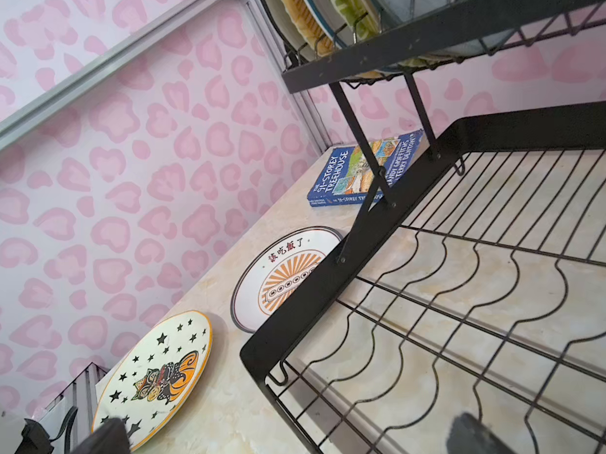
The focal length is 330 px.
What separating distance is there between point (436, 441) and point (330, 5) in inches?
12.23

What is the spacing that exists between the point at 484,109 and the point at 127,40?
24.75 inches

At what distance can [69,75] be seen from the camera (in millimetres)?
585

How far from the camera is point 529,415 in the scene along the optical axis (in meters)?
0.235

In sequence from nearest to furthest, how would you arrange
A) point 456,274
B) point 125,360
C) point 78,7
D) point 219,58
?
1. point 456,274
2. point 125,360
3. point 78,7
4. point 219,58

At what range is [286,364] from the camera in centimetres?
35.7

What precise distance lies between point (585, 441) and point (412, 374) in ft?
0.392

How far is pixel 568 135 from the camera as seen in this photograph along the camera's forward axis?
377 millimetres

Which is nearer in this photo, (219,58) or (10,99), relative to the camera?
(10,99)

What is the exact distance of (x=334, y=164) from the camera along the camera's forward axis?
0.668m

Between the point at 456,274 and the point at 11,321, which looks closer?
the point at 456,274

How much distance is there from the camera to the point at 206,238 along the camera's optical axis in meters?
0.766

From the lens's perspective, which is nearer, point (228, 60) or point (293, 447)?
point (293, 447)

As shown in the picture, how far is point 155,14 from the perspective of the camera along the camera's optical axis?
653 mm

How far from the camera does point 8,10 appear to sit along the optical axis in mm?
531

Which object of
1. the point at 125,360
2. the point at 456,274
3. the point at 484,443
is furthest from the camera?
the point at 125,360

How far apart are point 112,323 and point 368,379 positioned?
58.9 cm

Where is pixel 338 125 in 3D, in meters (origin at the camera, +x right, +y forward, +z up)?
(0.085, 0.843, 0.234)

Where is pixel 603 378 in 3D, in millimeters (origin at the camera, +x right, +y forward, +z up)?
(202, 228, -97)

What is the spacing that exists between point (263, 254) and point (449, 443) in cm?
49.8

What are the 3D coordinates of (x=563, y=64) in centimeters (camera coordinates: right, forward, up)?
(33.6, 45.9, 19.5)

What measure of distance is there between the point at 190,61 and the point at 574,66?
648 millimetres

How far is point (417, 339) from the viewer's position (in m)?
0.320
